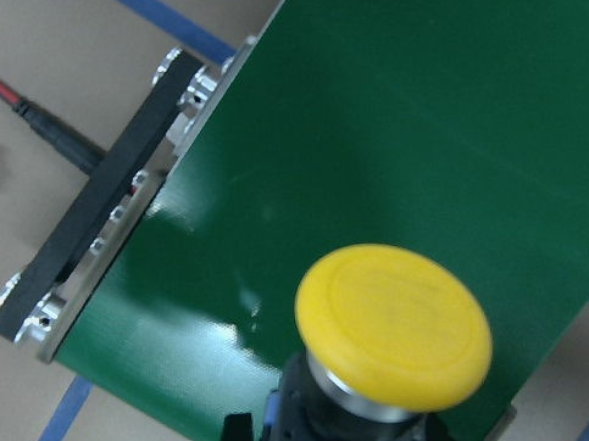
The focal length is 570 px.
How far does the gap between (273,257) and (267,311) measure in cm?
2.0

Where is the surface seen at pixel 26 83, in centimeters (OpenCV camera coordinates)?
(-12.0, -6.1, 25.3)

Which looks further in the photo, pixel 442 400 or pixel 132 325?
pixel 132 325

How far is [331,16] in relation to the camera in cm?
19.0

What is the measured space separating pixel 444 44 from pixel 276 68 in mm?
57

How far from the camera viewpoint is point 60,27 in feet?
0.823

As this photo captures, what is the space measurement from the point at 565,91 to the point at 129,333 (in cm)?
17.3

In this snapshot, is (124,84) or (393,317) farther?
(124,84)

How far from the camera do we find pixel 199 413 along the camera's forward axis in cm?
20.4

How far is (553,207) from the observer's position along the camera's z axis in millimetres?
201

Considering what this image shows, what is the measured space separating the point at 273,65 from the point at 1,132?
14.1 cm

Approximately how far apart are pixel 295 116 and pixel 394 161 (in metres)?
0.037

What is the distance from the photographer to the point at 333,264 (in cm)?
12.6

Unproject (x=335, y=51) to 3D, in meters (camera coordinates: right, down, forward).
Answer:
(0.014, -0.056, 0.192)

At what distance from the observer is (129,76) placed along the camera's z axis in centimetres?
25.6

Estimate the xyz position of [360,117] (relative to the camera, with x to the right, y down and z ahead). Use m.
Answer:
(0.022, -0.035, 0.195)

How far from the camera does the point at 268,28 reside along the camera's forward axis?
0.189 metres

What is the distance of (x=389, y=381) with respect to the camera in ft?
0.361

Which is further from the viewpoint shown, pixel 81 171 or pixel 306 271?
pixel 81 171

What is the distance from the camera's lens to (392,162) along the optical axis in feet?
0.646

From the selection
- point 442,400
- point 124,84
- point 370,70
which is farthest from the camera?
point 124,84

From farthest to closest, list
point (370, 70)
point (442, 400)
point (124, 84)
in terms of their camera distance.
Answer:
point (124, 84) > point (370, 70) > point (442, 400)

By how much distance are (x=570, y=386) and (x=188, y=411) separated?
0.201m
